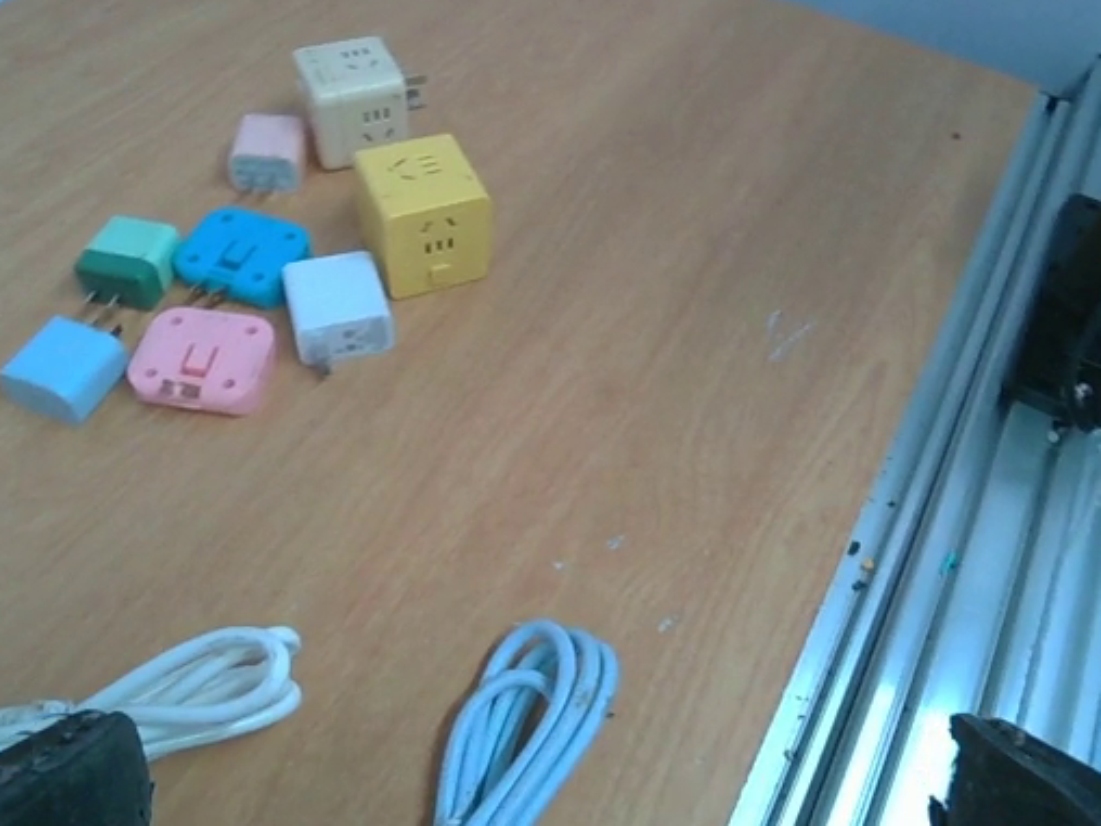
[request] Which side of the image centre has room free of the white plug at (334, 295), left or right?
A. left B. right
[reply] B
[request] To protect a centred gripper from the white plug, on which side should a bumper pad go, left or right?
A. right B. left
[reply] B
